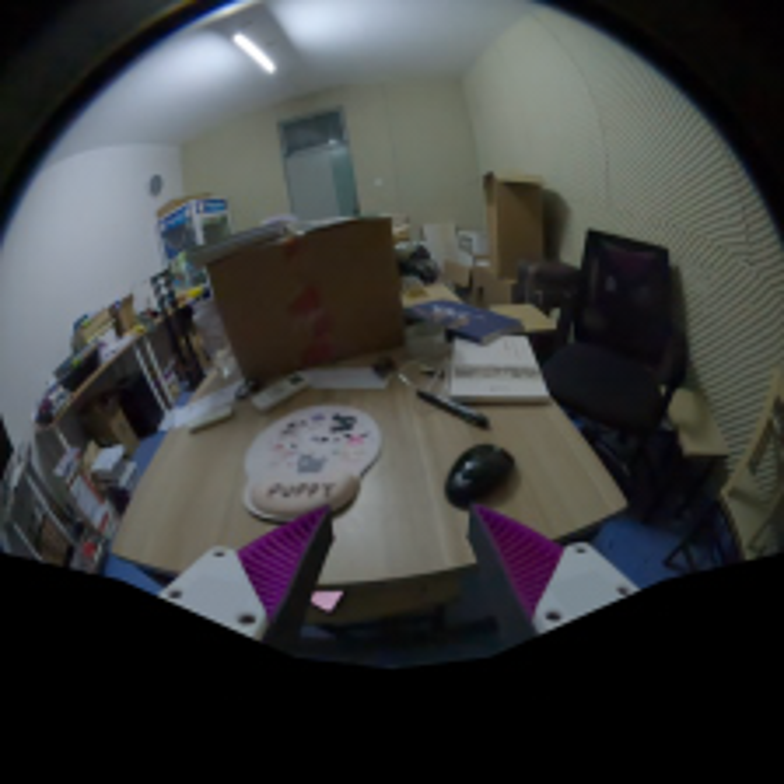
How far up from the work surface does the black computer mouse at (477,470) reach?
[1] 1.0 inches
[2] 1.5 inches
[2] 1.5 inches
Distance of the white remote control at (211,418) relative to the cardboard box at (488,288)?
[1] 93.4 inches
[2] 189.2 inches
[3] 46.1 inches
[1] 93.4 inches
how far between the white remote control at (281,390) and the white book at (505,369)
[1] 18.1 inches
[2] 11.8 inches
[1] 18.1 inches
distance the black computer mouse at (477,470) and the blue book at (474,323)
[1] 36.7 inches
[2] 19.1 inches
[2] 19.1 inches
